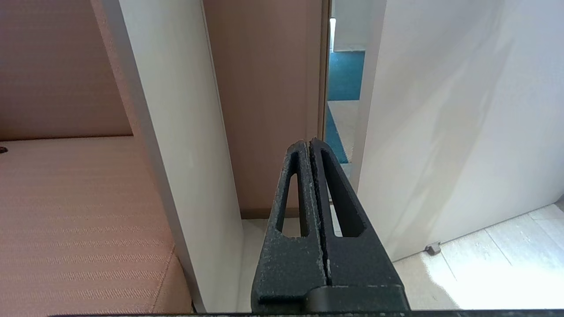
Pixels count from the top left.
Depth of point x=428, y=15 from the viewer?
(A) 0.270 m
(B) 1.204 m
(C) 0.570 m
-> C
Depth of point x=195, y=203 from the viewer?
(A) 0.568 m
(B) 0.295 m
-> A
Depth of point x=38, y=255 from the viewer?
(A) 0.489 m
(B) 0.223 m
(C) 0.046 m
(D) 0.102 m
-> A
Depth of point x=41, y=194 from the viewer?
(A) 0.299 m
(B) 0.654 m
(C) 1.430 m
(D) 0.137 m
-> B
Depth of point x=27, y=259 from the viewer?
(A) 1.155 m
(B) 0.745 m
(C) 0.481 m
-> C
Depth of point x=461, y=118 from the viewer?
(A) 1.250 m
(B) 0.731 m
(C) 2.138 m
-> B
